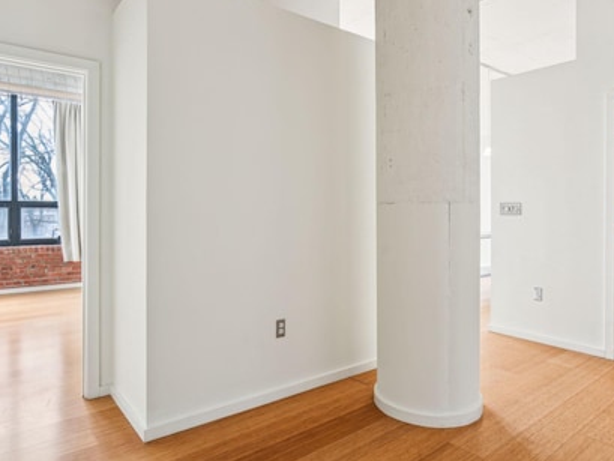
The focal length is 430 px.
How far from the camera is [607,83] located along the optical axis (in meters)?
3.48

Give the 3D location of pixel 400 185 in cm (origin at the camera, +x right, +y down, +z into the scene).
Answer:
(54, -27, 252)

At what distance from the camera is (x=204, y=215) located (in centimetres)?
252

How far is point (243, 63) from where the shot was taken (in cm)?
262

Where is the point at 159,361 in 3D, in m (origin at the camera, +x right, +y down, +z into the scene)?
(-0.80, 0.70, 2.41)

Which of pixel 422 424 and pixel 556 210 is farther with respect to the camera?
pixel 556 210

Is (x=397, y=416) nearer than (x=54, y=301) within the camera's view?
Yes

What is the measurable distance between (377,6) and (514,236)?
2.67m

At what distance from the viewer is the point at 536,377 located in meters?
3.21

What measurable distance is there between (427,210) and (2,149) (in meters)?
6.53

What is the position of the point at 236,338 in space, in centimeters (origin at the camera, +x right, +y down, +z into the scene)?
(-43, 65, 268)

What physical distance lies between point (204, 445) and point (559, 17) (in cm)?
565

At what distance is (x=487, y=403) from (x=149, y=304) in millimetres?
2166

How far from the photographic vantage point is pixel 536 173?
13.0 feet

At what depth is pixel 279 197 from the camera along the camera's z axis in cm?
282

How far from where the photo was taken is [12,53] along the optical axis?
2515 millimetres

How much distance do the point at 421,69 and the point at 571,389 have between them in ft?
7.82

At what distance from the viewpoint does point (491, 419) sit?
259 cm

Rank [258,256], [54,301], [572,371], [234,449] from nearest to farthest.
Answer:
[234,449] < [258,256] < [572,371] < [54,301]

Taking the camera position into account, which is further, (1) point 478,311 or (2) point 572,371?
(2) point 572,371

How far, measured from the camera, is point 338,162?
3101 millimetres

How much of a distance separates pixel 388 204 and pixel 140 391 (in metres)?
1.75

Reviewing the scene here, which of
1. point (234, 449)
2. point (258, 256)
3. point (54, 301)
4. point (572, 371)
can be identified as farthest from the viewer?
point (54, 301)
